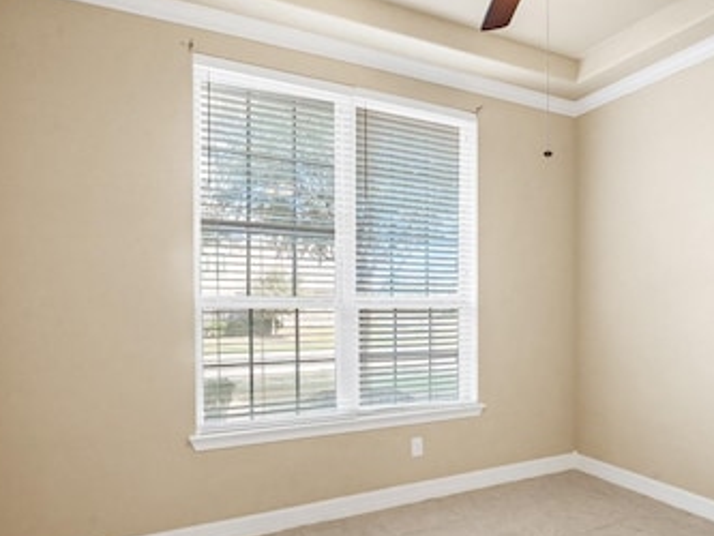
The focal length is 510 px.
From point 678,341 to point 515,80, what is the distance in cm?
209

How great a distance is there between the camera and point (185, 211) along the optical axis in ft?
9.29

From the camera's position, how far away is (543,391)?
3.70 m

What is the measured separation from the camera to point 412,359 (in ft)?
11.1

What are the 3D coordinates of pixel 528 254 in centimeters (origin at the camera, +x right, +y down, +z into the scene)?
(131, -10, 370)

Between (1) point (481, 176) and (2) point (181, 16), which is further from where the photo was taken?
(1) point (481, 176)

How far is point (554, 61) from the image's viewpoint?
3535mm

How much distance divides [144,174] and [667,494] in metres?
3.63

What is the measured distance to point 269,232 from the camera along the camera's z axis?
3048 mm

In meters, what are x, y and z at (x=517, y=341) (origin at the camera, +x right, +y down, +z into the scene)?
(1.22, 0.56, 3.64)

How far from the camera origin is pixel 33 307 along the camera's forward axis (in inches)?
101

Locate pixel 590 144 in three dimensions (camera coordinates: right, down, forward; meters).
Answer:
(1.81, -0.93, 3.78)

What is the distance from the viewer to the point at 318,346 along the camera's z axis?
313 cm

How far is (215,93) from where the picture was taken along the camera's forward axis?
9.82 ft

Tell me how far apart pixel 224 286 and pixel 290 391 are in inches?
28.3

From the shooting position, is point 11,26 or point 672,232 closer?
point 11,26

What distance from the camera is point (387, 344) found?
3.33 meters

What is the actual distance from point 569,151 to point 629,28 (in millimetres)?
942

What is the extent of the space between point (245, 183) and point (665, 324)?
278cm

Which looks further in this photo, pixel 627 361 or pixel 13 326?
pixel 627 361

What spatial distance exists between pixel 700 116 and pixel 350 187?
7.18 ft
